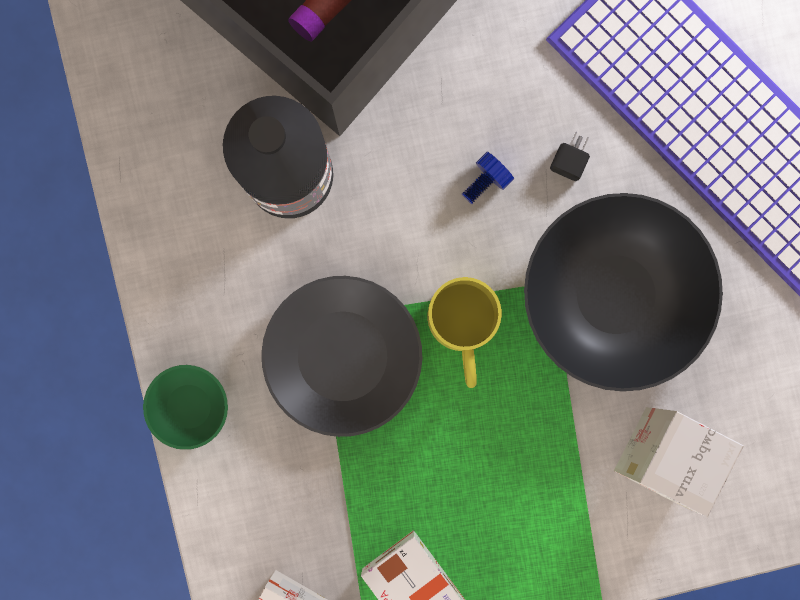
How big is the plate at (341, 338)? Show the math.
Physical size ≈ 15.6 cm
Edges: (341, 276), (341, 436)
Size in pixels = 436 - 276 = 160 px
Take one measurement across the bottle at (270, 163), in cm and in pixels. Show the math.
Physical size ≈ 8.5 cm
Edges: (243, 187), (318, 124)
Size in pixels = √((318 - 243)² + (187 - 124)²) = 98 px
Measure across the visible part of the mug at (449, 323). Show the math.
Physical size ≈ 6.6 cm
Edges: (427, 315), (489, 339)
Size in pixels = √((489 - 427)² + (339 - 315)²) = 66 px
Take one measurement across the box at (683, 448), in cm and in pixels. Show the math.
Physical size ≈ 7.1 cm
Edges: (660, 494), (697, 422)
Size in pixels = √((697 - 660)² + (494 - 422)²) = 81 px
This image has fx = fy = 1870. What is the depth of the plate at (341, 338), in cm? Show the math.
Distance from the camera = focal length · physical size / size in pixels = 1870 · 15.6 / 160 = 182.3 cm
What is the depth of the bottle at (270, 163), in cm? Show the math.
Distance from the camera = focal length · physical size / size in pixels = 1870 · 8.5 / 98 = 162.2 cm
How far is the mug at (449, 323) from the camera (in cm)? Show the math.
Distance from the camera = focal length · physical size / size in pixels = 1870 · 6.6 / 66 = 187.0 cm
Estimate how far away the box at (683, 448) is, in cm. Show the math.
Distance from the camera = focal length · physical size / size in pixels = 1870 · 7.1 / 81 = 163.9 cm
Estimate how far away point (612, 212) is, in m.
1.822
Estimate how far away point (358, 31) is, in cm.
186.3
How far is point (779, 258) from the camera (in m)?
1.840
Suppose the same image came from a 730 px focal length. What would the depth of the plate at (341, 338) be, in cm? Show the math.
Distance from the camera = focal length · physical size / size in pixels = 730 · 15.6 / 160 = 71.2 cm
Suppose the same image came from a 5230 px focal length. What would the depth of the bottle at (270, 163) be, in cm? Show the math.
Distance from the camera = focal length · physical size / size in pixels = 5230 · 8.5 / 98 = 453.6 cm
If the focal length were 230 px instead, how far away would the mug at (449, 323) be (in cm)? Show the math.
Distance from the camera = focal length · physical size / size in pixels = 230 · 6.6 / 66 = 23.0 cm
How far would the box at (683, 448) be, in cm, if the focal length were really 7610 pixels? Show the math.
Distance from the camera = focal length · physical size / size in pixels = 7610 · 7.1 / 81 = 667.0 cm
